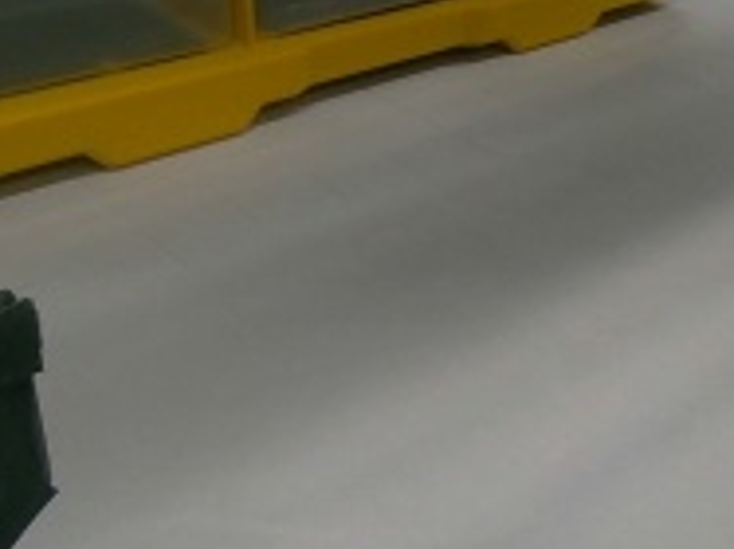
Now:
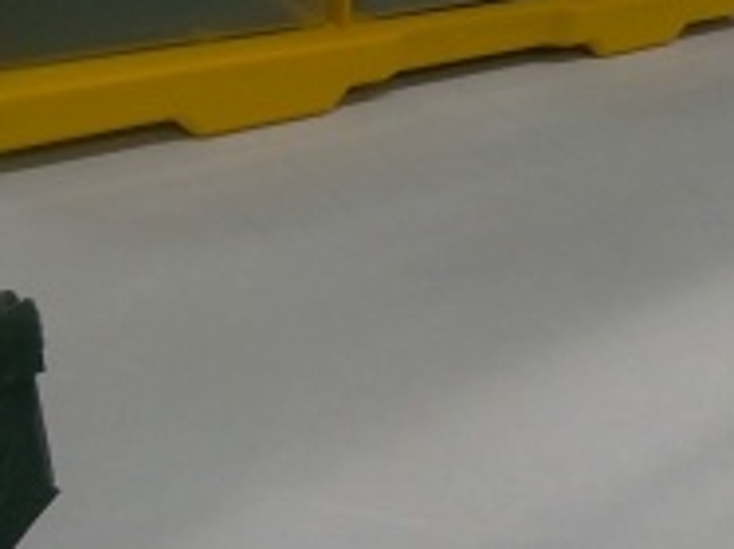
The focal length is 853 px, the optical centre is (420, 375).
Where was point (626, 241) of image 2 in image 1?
[546, 233]
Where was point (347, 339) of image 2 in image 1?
[265, 357]
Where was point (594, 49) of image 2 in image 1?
[510, 45]
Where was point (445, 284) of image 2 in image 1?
[365, 293]
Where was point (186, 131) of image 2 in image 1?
[98, 164]
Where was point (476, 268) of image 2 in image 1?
[396, 274]
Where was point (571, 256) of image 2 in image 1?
[491, 253]
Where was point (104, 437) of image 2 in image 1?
hidden
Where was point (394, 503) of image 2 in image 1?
[315, 518]
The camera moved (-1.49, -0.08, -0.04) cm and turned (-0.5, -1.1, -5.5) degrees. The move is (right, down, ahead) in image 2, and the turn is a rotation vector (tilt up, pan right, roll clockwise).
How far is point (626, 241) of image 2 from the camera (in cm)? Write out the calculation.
Same point in image 1: (546, 233)
Lens distortion: small
With the camera's turn undone = (546, 233) rotated by (0.5, 1.1, 5.5) degrees = (576, 238)
Shift in x = 576 - 626 = -50 px
Pixels from centre = 576 - 420 = 156 px
Depth = (focal length * move right - pixels from centre * move ahead) / shift = (853 * (-1.49) - 156 * (-0.04)) / (-50) = (-1270.97 - (-6.24)) / (-50) = -1264.73 / (-50) = 25.3 cm
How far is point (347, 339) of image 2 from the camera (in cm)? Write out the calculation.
Same point in image 1: (265, 357)
Lens distortion: small
With the camera's turn undone = (265, 357) rotated by (0.5, 1.1, 5.5) degrees = (285, 336)
Shift in x = 285 - 347 = -62 px
Pixels from centre = 285 - 420 = -135 px
Depth = (focal length * move right - pixels from centre * move ahead) / shift = (853 * (-1.49) - (-135) * (-0.04)) / (-62) = (-1270.97 - 5.4) / (-62) = -1276.37 / (-62) = 20.6 cm
